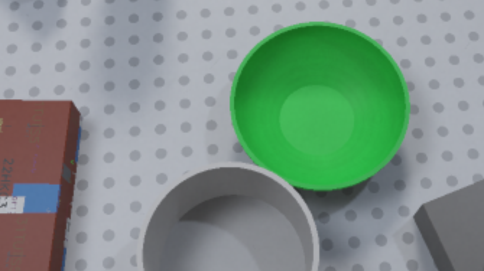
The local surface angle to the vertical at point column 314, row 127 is 90 deg.
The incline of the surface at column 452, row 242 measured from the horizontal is 1 deg.
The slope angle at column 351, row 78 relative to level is 33 deg.
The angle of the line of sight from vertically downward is 19 deg.
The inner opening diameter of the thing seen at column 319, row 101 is 5 in.
